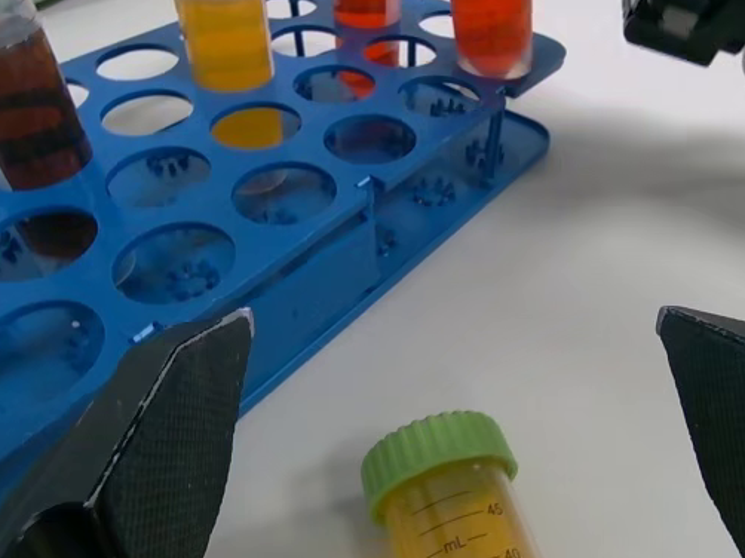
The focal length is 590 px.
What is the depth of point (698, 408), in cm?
9.0
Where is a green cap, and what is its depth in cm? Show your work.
Position in the image: (440, 451)
Endpoints: (363, 483), (502, 436)
Size in the image = √((502 - 363)² + (483 - 436)²) = 147 px
Physical size ≈ 3.5 cm
Distance = focal length × physical size / size in the image = 590 × 3.5 / 147 = 14.0 cm
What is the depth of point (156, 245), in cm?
16.6
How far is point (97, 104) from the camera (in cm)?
20.1
